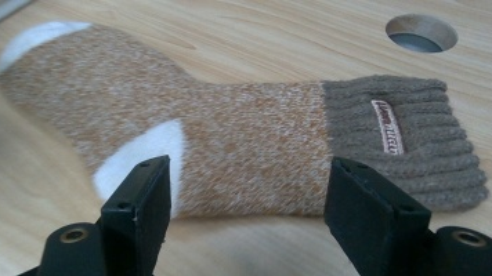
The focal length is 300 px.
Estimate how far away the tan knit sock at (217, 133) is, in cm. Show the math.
Physical size ~ 27.9 cm
Endpoints: (11, 100), (483, 177)
Apparent size = sqrt((483 - 11)**2 + (177 - 100)**2) = 478 px
Depth = focal length * physical size / apparent size = 300 * 27.9 / 478 = 17.5 cm
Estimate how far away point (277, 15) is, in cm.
25.5
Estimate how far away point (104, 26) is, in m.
0.243
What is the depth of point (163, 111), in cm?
18.4
